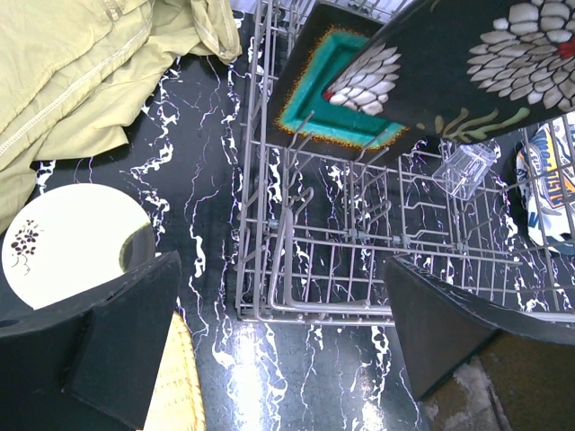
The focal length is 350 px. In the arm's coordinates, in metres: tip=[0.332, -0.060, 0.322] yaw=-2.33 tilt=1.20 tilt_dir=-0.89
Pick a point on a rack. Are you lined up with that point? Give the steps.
Rack: at (324, 219)
Where the gripper would land if lowered vertically: (205, 307)
Offset right in the image ≈ 0.161 m
Offset up in the image ≈ 0.131 m
Image right, in the arm's axes = (cos(yaw), sin(yaw)) = (cos(-2.33), sin(-2.33)) = (-0.688, -0.725)
Image up, in the arm's axes = (-sin(yaw), cos(yaw)) = (0.725, -0.688)
Move = offset right × image right + offset up × image up = 0.161 × (-0.688, -0.725) + 0.131 × (0.725, -0.688) = (-0.016, -0.207) m
New position = tip + move = (0.332, -0.060) + (-0.016, -0.207) = (0.316, -0.267) m
Distance to move = √((-0.016)² + (-0.207)²) = 0.208 m
Lined up (within 0.02 m)? 0.208 ≥ 0.02, so no
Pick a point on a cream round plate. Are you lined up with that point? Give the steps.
Cream round plate: at (81, 233)
Where the gripper would land if lowered vertically: (205, 307)
Offset right in the image ≈ -0.149 m
Offset up in the image ≈ 0.078 m
Image right, in the arm's axes = (cos(yaw), sin(yaw)) = (cos(-2.33), sin(-2.33)) = (-0.688, -0.725)
Image up, in the arm's axes = (-sin(yaw), cos(yaw)) = (0.725, -0.688)
Move = offset right × image right + offset up × image up = -0.149 × (-0.688, -0.725) + 0.078 × (0.725, -0.688) = (0.159, 0.054) m
New position = tip + move = (0.332, -0.060) + (0.159, 0.054) = (0.491, -0.006) m
Distance to move = √(0.159² + 0.054²) = 0.168 m
Lined up (within 0.02 m)? 0.168 ≥ 0.02, so no
